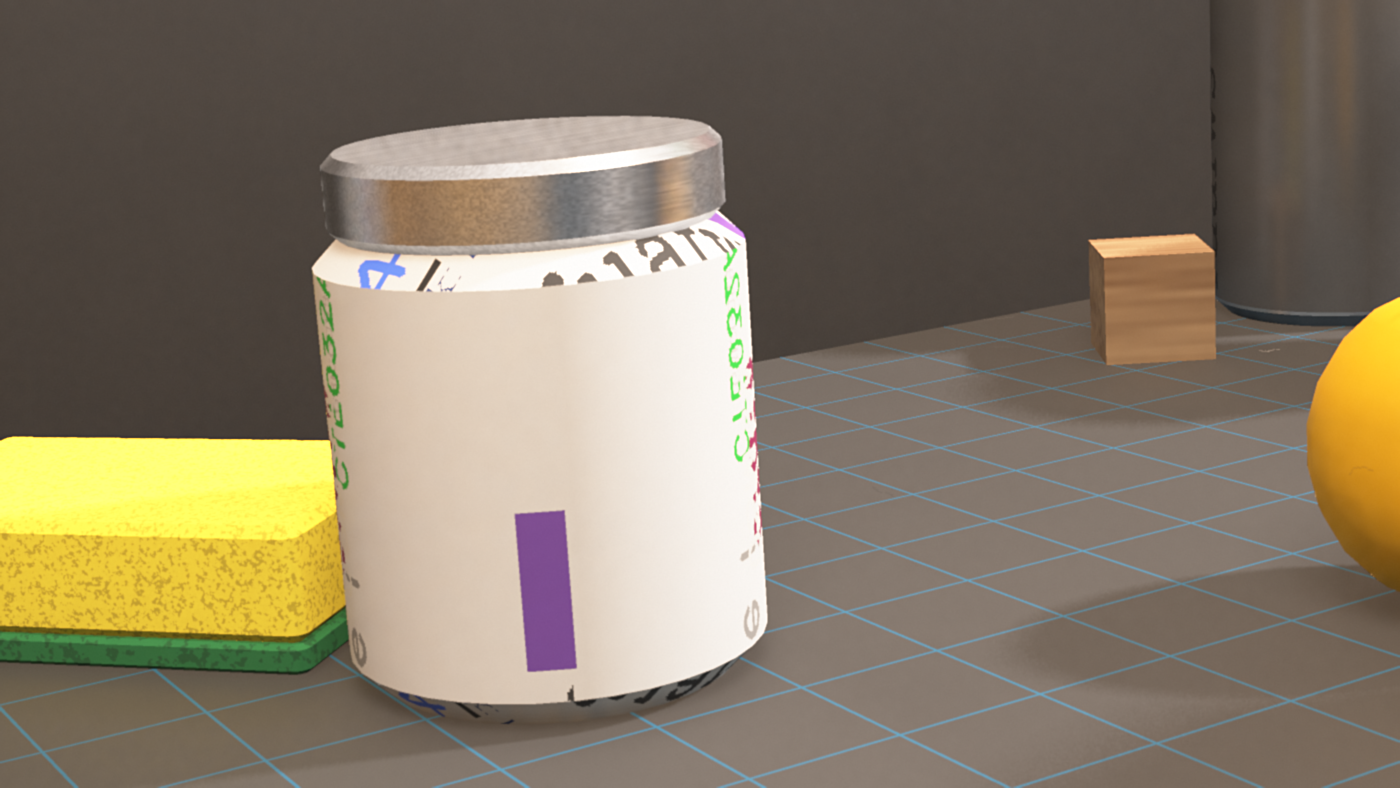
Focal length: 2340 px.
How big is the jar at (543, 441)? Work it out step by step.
Real span ≈ 11.2 cm
Opposite edges: (517, 120), (567, 721)
Apparent span = √((567 − 517)² + (721 − 120)²) = 603 px
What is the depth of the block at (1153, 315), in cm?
67.9
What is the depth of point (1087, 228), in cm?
114.5
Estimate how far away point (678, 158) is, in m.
0.396
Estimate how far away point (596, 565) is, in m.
0.396
